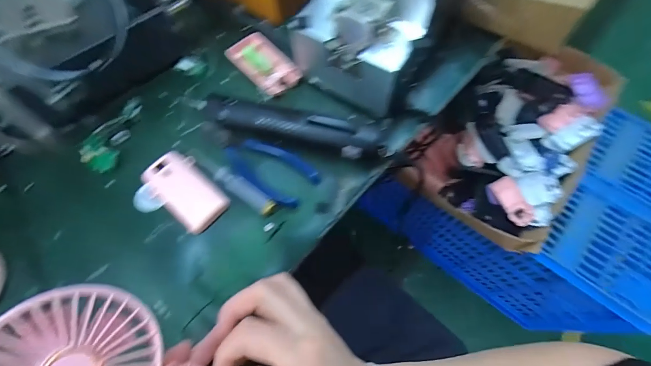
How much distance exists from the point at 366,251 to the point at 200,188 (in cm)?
77.8

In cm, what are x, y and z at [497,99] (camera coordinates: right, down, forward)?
(38.8, -18.8, 70.5)

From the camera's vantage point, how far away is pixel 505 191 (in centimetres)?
61.5

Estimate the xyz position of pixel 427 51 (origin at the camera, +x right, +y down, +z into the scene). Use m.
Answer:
(0.111, -0.143, 0.341)

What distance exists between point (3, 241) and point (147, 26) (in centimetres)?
27.6

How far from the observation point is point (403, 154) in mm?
372

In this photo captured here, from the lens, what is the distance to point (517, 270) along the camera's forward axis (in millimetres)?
720

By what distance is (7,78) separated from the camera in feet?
0.95

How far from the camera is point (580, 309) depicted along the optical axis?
69.6cm

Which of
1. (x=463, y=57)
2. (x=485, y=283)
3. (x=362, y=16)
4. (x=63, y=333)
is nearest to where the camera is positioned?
(x=63, y=333)

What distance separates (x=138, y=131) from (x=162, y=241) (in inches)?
5.42

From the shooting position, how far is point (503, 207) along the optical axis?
0.61 metres

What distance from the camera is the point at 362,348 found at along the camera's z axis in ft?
1.25

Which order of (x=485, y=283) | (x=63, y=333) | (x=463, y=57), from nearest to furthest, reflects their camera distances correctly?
(x=63, y=333)
(x=463, y=57)
(x=485, y=283)

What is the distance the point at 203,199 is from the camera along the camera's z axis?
0.33 m

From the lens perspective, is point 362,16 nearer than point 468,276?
Yes

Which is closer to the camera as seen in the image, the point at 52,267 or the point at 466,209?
the point at 52,267

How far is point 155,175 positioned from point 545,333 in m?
1.11

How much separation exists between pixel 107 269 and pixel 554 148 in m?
0.82

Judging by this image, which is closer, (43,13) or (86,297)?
(86,297)

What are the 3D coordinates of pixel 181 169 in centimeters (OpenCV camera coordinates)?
(-15.4, -1.4, 33.7)

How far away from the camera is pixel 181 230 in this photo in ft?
1.06

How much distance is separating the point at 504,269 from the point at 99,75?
2.804 feet
